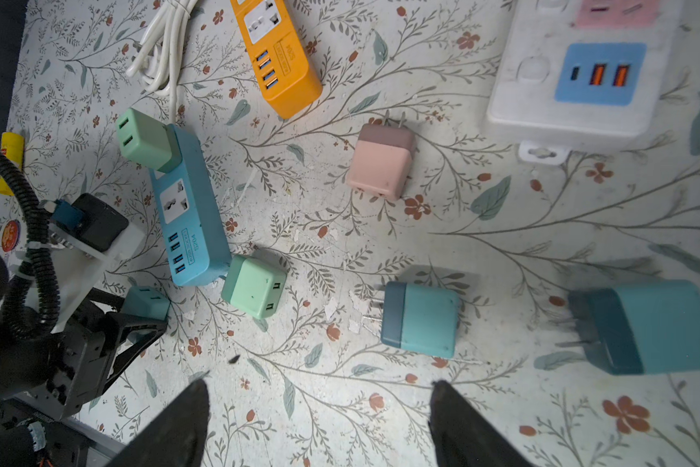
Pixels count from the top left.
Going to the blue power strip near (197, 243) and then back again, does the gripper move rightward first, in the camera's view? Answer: no
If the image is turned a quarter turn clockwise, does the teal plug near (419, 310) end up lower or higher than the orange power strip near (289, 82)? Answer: lower
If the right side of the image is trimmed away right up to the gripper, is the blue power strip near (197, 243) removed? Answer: no
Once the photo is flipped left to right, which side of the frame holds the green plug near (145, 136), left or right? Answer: right
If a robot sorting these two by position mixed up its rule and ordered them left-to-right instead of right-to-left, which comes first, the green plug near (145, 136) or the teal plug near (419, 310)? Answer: the green plug
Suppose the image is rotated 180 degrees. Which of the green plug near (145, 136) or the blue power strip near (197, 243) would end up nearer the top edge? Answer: the blue power strip
